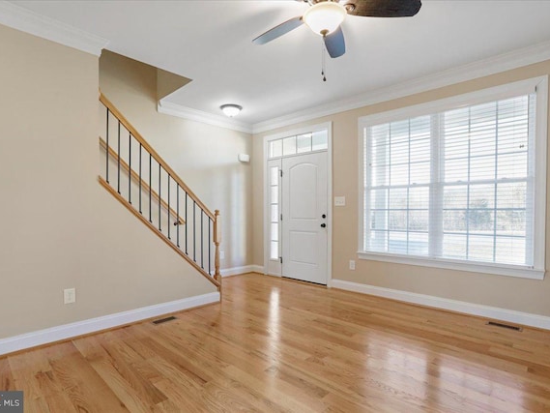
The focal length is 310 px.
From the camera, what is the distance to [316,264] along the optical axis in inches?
187

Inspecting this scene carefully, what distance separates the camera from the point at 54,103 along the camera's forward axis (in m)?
2.58

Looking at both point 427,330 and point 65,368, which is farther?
point 427,330

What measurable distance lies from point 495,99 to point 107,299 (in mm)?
4338

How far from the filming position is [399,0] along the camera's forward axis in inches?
72.7

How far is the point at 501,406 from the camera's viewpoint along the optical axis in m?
1.83

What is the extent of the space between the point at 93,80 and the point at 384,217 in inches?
141

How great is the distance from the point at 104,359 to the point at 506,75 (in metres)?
4.49

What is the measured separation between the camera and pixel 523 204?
311 cm

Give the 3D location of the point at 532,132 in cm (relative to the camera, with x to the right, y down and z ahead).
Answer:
(248, -71, 305)

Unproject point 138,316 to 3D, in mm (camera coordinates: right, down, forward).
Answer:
(-1388, 1120, 3092)

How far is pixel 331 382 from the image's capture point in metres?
2.05

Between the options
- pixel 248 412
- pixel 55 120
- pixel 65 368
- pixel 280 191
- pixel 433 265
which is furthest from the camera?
pixel 280 191

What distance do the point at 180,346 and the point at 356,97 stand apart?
3.66m

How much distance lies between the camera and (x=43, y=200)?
2.52 m

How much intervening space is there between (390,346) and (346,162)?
2.53m

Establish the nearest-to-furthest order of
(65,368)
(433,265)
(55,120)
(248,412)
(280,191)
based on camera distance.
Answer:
1. (248,412)
2. (65,368)
3. (55,120)
4. (433,265)
5. (280,191)

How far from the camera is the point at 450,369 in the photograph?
2243 millimetres

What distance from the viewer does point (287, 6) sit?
2.31 metres

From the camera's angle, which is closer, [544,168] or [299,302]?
[544,168]

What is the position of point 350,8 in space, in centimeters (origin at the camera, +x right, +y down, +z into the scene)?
(48, -127, 199)

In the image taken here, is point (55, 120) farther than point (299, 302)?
No

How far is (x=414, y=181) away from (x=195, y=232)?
3.14 meters
